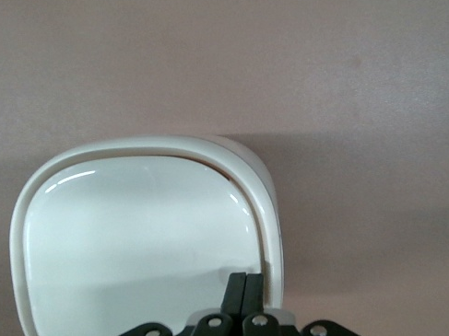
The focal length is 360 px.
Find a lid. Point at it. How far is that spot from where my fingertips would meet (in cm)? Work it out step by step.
Where the fingertips would meet: at (250, 285), depth ≈ 15.5 cm
Lid: at (132, 231), depth ≈ 16.0 cm
Ahead = object depth − fingertip depth = 16.0 − 15.5 = 0.5 cm
Right of the fingertips ≈ -5.4 cm
Down from the fingertips ≈ -2.2 cm
Distance = √(ahead² + right² + down²) = √(0.5² + (-5.4)² + (-2.2)²) = 5.9 cm
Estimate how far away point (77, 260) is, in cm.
16.3
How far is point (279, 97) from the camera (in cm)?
28.4
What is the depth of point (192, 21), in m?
0.279
